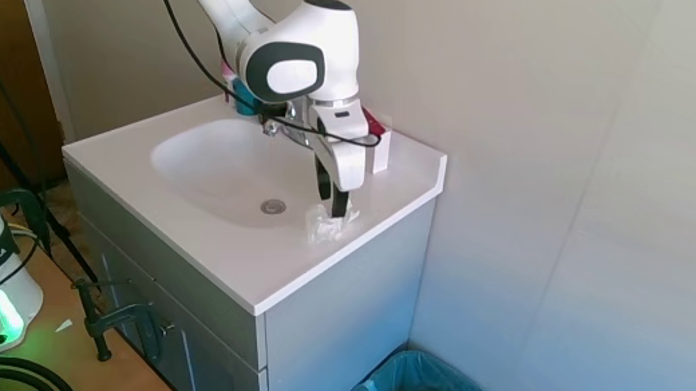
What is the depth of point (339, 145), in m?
0.754
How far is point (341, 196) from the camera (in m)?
0.837
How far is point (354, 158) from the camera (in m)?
0.760
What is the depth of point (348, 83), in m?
0.760
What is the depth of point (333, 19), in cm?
70.1
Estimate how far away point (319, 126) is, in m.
0.766
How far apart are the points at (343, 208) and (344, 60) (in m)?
0.240
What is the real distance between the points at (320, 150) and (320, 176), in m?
0.084
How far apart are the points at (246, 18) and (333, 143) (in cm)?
22.3
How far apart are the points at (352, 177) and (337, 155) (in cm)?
4.2
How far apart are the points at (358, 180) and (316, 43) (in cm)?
20.2
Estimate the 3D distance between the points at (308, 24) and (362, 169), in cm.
21.4
